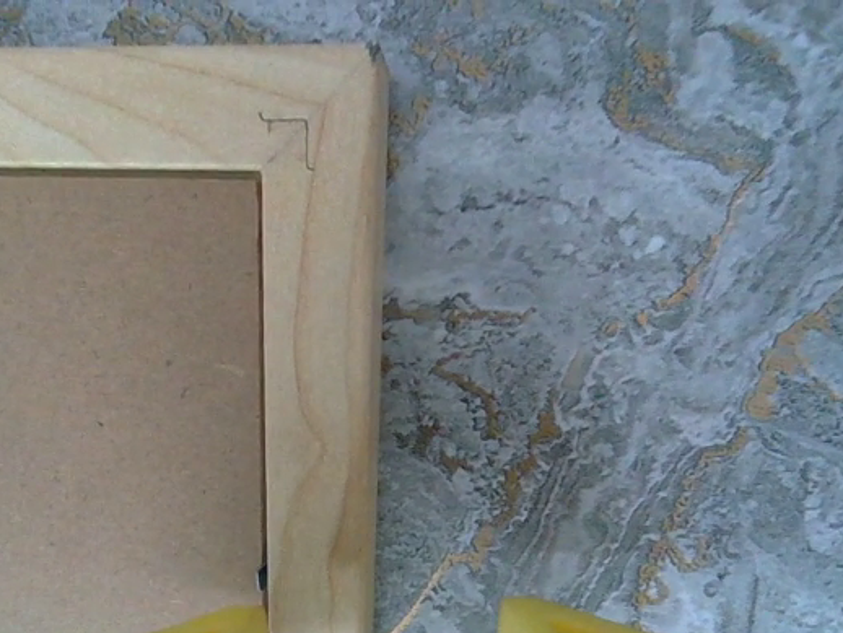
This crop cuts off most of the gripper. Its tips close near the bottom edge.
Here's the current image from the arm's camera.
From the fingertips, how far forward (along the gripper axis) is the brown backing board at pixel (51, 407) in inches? 1
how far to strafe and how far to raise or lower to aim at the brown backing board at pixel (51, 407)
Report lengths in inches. left: 2; up: 1
